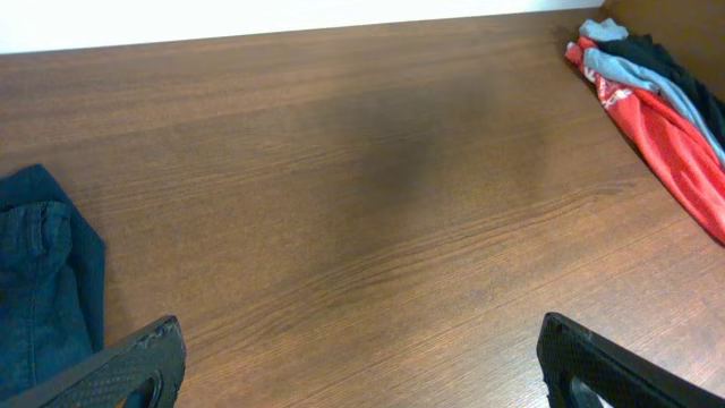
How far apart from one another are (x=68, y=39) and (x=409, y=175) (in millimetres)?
453

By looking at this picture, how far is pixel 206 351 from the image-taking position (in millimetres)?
328

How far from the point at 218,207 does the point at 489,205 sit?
338 millimetres

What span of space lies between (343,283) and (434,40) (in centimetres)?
47.3

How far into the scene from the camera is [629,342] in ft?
1.427

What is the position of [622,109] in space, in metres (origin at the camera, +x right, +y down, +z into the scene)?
(0.459, -0.169, 0.646)

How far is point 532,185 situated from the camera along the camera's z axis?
0.525 m

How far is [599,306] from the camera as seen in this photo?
0.451m

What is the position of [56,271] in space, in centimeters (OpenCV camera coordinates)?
(-25.4, 5.5, 30.0)

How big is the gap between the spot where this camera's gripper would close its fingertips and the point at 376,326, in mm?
294

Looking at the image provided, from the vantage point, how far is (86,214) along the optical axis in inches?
14.24

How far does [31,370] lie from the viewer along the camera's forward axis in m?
0.259

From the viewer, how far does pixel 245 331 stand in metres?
0.344

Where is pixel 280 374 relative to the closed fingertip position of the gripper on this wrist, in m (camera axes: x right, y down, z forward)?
(-0.075, 0.121, 0.238)

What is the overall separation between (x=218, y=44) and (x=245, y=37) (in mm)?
42

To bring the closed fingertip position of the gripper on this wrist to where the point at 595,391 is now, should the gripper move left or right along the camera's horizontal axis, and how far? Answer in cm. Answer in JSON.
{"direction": "right", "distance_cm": 4.8}

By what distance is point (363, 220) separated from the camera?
0.433 m

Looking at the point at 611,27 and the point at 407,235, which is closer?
the point at 407,235

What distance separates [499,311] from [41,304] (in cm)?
42.6

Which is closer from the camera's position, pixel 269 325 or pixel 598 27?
pixel 269 325

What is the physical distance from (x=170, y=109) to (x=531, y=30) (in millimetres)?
693

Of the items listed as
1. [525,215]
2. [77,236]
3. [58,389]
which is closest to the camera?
[58,389]

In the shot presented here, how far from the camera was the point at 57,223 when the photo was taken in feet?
1.035

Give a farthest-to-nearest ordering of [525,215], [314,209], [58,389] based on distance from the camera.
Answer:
1. [525,215]
2. [314,209]
3. [58,389]

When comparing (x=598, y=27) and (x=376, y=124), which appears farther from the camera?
(x=598, y=27)

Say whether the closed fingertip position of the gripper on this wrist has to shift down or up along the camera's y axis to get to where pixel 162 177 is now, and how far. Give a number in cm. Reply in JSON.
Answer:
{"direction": "up", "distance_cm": 6.3}

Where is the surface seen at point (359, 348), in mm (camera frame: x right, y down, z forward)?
(-4, 141, 361)
